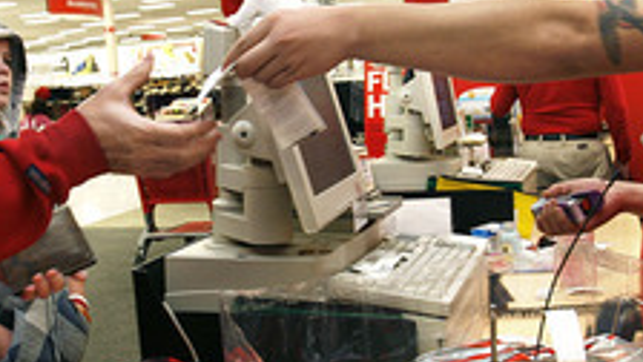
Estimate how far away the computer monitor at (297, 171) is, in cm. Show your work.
Edge pixels: (309, 78), (309, 235)
Physical span ≈ 30.2 cm
Span in pixels = 235 - 78 = 157 px
Focal length ≈ 780 px
Distance = focal length * physical span / span in pixels = 780 * 30.2 / 157 = 150.0 cm
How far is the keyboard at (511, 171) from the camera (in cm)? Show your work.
Edge pixels: (480, 176), (533, 182)
Physical span ≈ 23.4 cm
Span in pixels = sqrt((533 - 480)^2 + (182 - 176)^2) = 53 px
Distance = focal length * physical span / span in pixels = 780 * 23.4 / 53 = 344.4 cm
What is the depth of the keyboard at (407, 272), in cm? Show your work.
Edge pixels: (328, 282), (485, 282)
Physical span ≈ 28.2 cm
Span in pixels = 485 - 328 = 157 px
Distance = focal length * physical span / span in pixels = 780 * 28.2 / 157 = 140.1 cm
